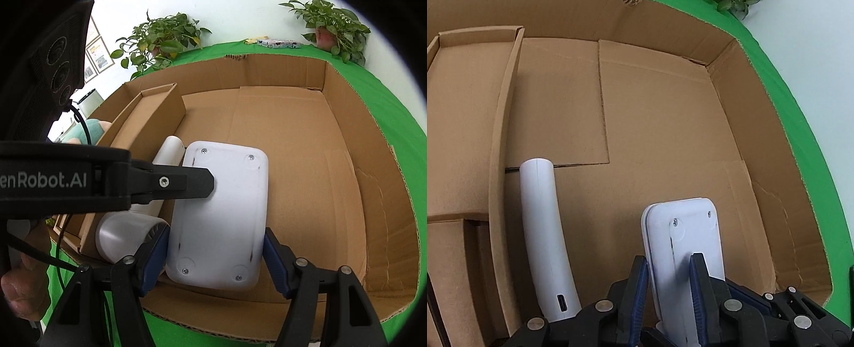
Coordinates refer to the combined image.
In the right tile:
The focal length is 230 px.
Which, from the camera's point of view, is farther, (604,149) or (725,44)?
(725,44)

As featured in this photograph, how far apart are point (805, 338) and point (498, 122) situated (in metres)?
0.163

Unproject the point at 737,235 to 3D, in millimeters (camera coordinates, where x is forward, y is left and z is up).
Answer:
(214, -98, -61)

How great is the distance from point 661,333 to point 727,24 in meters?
0.754

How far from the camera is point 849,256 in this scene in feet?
1.188

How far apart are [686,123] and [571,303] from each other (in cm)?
20.8

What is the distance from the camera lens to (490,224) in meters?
0.084

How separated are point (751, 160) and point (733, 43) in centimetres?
17.1

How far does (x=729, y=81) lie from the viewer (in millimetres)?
281

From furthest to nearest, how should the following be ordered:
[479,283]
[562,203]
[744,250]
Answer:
[744,250]
[562,203]
[479,283]

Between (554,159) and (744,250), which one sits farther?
(744,250)

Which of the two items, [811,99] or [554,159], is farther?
[811,99]

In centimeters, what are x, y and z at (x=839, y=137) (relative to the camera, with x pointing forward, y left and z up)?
(44.8, -52.6, 12.0)

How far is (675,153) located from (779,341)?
0.188 m

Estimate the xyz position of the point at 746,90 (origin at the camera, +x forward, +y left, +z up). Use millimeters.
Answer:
(258, -129, 110)

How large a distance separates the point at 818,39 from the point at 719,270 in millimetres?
741

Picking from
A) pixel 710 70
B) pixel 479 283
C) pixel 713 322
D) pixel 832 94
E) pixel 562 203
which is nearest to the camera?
pixel 713 322

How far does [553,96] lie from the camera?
0.194 metres

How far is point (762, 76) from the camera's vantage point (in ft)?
1.572

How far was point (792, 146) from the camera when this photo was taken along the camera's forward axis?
1.264 ft

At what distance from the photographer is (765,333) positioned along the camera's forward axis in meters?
0.051

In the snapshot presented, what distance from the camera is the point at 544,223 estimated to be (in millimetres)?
118

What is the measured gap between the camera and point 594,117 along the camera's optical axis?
204 millimetres
